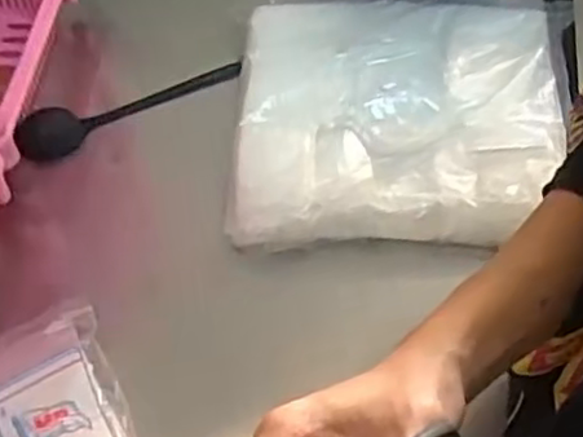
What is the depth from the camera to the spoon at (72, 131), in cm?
65.9
